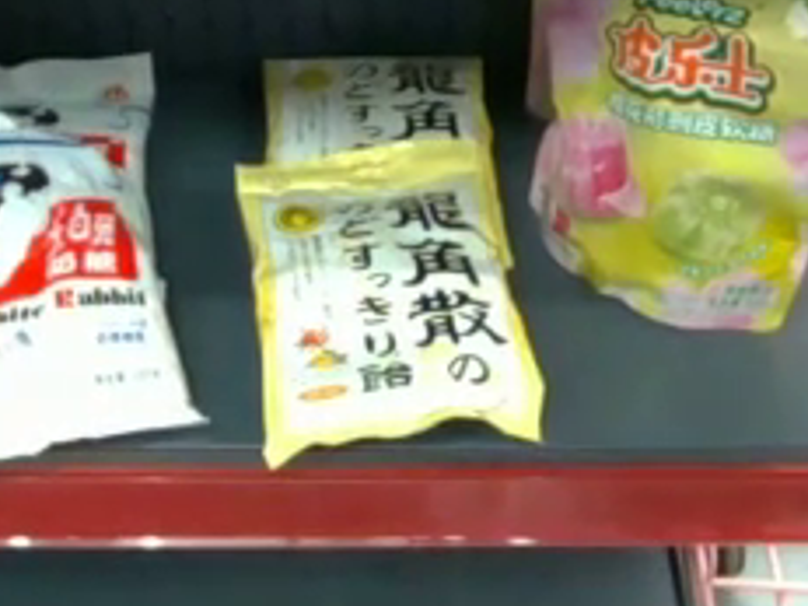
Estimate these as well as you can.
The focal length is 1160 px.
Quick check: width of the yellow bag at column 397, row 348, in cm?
My estimate is 12.1cm.

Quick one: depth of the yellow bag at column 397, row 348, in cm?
Around 52.8cm.

